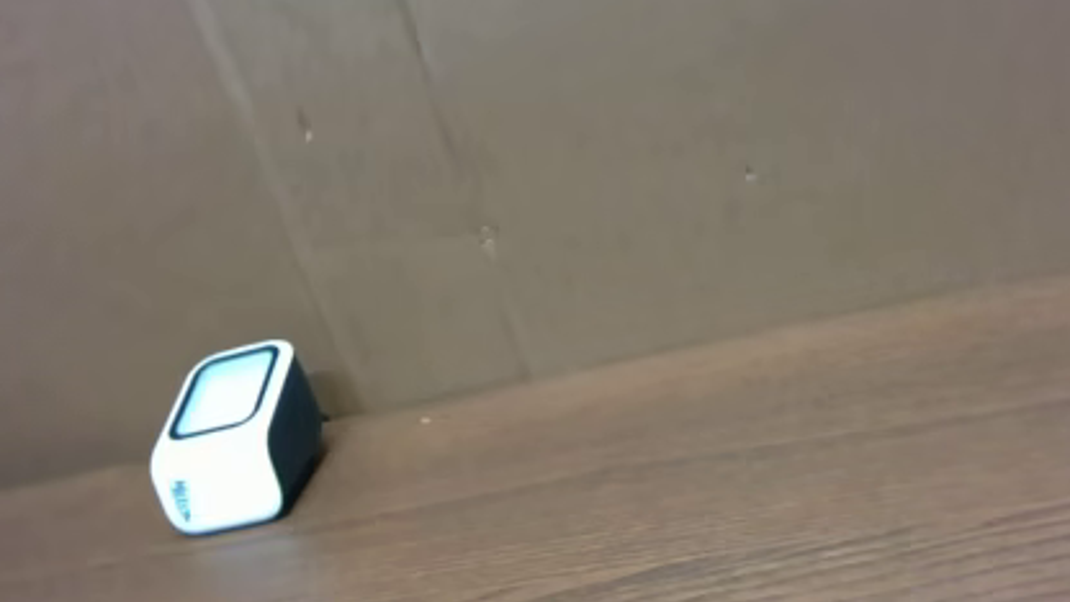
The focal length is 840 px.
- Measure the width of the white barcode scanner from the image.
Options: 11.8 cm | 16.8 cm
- 11.8 cm
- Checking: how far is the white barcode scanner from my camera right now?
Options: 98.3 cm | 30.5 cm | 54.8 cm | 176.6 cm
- 54.8 cm
